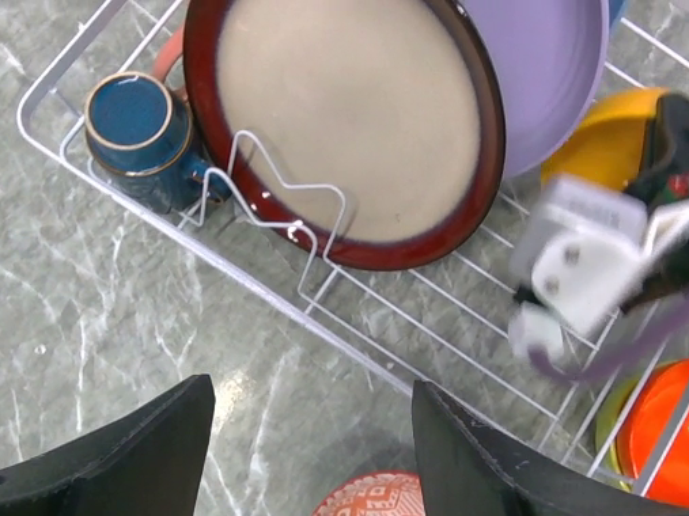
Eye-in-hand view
Input: Longest visible extent of the navy cup, in millimeters? Format: JSON
Output: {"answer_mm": 88}
Input: Not the length, the width: how wide is the navy cup, in millimeters? Format: JSON
Output: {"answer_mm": 60}
Input: What is the depth value of the dark-red-rimmed plate at 368,98, in millimeters? Format: JSON
Output: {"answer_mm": 298}
